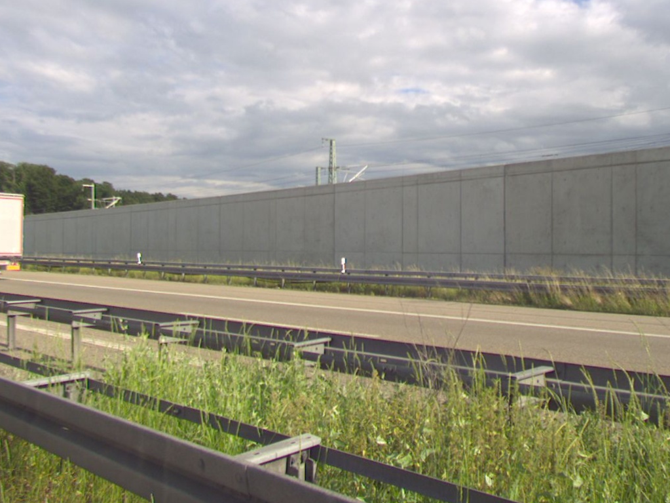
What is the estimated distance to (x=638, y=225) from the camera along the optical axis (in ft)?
76.0

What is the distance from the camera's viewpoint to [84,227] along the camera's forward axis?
5176 cm

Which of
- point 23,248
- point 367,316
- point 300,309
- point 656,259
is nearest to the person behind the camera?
point 367,316

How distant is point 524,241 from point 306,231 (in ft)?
42.5

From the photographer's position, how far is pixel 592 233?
24.3m

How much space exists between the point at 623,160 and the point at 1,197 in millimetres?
26000

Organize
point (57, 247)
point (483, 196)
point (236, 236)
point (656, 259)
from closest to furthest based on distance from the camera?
point (656, 259)
point (483, 196)
point (236, 236)
point (57, 247)

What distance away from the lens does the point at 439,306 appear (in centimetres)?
1975

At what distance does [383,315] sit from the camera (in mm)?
15734

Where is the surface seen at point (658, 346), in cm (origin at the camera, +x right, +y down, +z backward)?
(531, 151, -1047)

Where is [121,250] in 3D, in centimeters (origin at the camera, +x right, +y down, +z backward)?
(-1537, -9, -4823)

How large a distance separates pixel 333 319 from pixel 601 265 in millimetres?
13827

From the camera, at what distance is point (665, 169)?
73.8ft

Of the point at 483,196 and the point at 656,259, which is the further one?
the point at 483,196

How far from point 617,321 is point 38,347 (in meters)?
11.8

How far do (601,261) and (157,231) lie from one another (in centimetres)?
3068

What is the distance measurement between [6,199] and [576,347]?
2698 cm

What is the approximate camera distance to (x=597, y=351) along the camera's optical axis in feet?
32.4

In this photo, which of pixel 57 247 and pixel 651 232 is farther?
pixel 57 247

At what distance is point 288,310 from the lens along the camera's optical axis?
56.6 feet

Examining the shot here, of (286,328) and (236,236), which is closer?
(286,328)

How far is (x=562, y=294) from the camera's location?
1911 cm

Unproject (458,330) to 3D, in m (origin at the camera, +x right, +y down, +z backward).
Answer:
(2.38, 1.48, -12.44)
